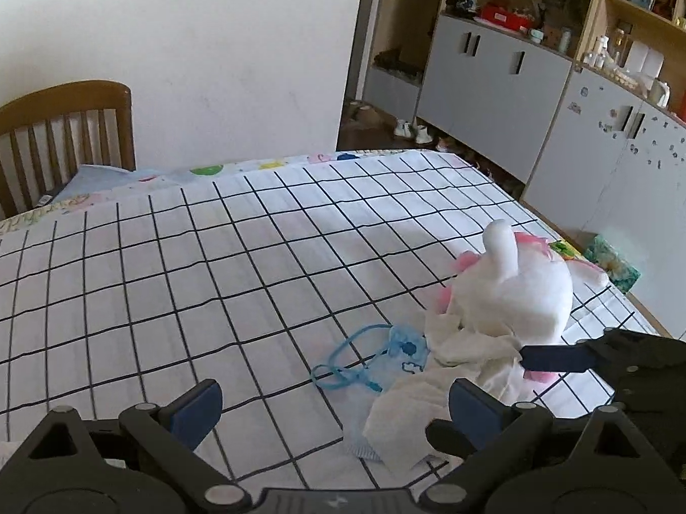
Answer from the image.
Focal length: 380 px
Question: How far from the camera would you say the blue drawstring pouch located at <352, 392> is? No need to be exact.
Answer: Around 25 cm

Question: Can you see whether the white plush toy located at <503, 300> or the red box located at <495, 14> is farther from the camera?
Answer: The red box

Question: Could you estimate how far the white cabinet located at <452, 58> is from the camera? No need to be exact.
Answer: Around 196 cm

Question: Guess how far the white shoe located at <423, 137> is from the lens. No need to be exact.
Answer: Around 240 cm

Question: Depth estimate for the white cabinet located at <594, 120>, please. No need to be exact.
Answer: Around 140 cm

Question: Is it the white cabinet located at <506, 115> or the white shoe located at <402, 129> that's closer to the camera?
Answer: The white cabinet

